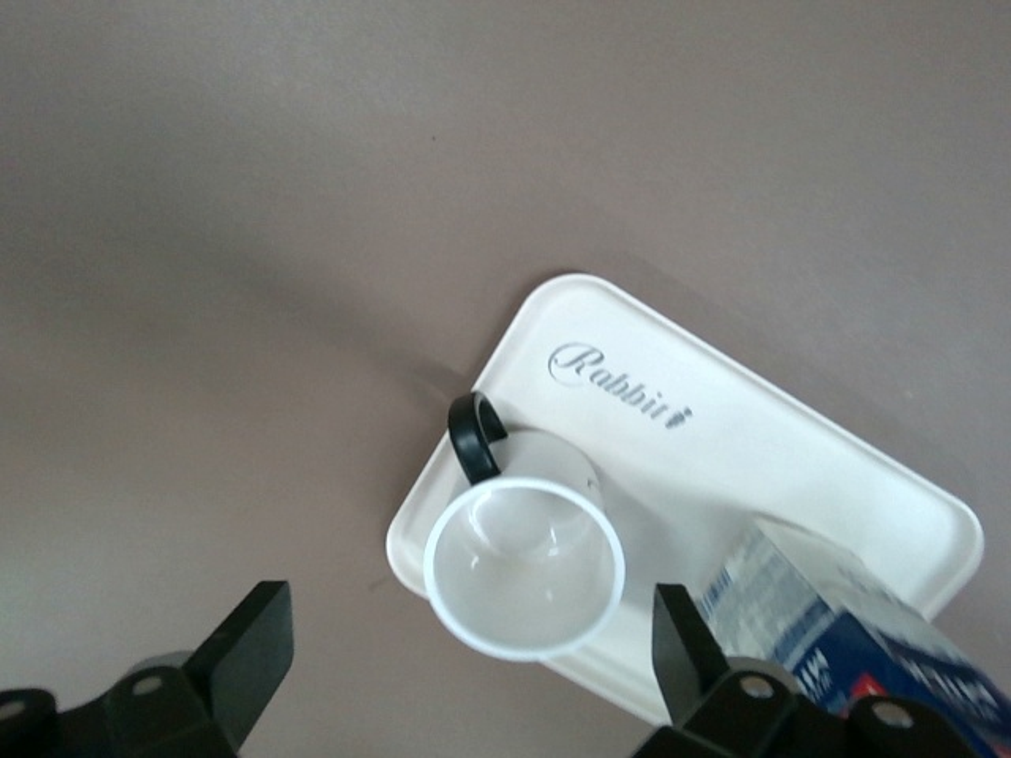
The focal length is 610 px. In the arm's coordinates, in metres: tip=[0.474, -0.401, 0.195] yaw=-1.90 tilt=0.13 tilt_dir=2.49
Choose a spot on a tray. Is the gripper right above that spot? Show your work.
Tray: at (700, 446)
Where the gripper would land: (506, 422)
Error right in the image ≈ 0.112 m
Error up in the image ≈ -0.017 m
Image right, in the arm's axes = (cos(yaw), sin(yaw)) = (cos(-1.90), sin(-1.90)) = (-0.323, -0.946)
Image up, in the arm's axes = (-sin(yaw), cos(yaw)) = (0.946, -0.323)
Move = error right * image right + error up * image up = 0.112 * (-0.323, -0.946) + (-0.017) * (0.946, -0.323) = (-0.052, -0.100) m
New position = tip + move = (0.474, -0.401) + (-0.052, -0.100) = (0.422, -0.501) m
Distance to move = sqrt((-0.052)^2 + (-0.100)^2) = 0.113 m
Lined up (within 0.02 m)? 0.113 >= 0.02, so no
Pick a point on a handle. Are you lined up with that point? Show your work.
Handle: at (476, 425)
Where the gripper would land: (506, 422)
Error right in the image ≈ -0.011 m
Error up in the image ≈ 0.015 m
Image right, in the arm's axes = (cos(yaw), sin(yaw)) = (cos(-1.90), sin(-1.90)) = (-0.323, -0.946)
Image up, in the arm's axes = (-sin(yaw), cos(yaw)) = (0.946, -0.323)
Move = error right * image right + error up * image up = -0.011 * (-0.323, -0.946) + 0.015 * (0.946, -0.323) = (0.018, 0.006) m
New position = tip + move = (0.474, -0.401) + (0.018, 0.006) = (0.492, -0.395) m
Distance to move = sqrt(0.018^2 + 0.006^2) = 0.019 m
Lined up (within 0.02 m)? 0.019 < 0.02, so yes
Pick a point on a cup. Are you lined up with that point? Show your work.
Cup: at (525, 559)
Where the gripper would land: (506, 422)
Error right in the image ≈ 0.010 m
Error up in the image ≈ -0.088 m
Image right, in the arm's axes = (cos(yaw), sin(yaw)) = (cos(-1.90), sin(-1.90)) = (-0.323, -0.946)
Image up, in the arm's axes = (-sin(yaw), cos(yaw)) = (0.946, -0.323)
Move = error right * image right + error up * image up = 0.010 * (-0.323, -0.946) + (-0.088) * (0.946, -0.323) = (-0.086, 0.019) m
New position = tip + move = (0.474, -0.401) + (-0.086, 0.019) = (0.388, -0.382) m
Distance to move = sqrt((-0.086)^2 + 0.019^2) = 0.088 m
Lined up (within 0.02 m)? 0.088 >= 0.02, so no
